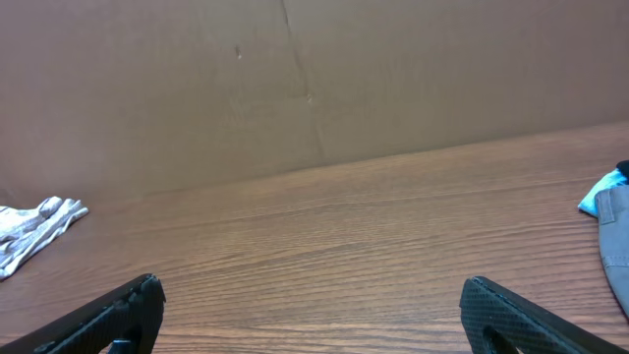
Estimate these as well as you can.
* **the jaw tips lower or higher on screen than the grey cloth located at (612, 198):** Lower
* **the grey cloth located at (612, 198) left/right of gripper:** Right
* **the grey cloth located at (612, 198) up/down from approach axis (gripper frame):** 3.4 in down
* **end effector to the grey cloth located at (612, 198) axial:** 8.7 in
